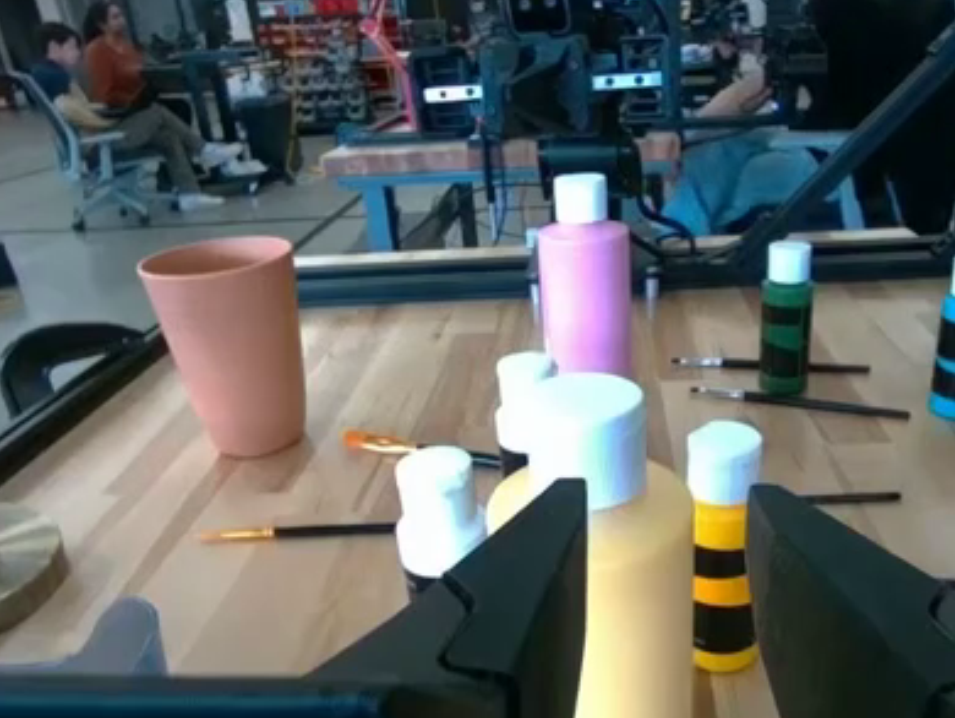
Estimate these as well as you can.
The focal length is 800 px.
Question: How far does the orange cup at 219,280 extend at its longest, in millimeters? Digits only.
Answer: 134

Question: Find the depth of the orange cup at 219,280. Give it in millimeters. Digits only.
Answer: 433

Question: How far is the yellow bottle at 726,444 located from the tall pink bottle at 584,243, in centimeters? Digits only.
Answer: 16.4

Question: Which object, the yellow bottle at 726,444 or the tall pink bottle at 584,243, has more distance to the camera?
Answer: tall pink bottle

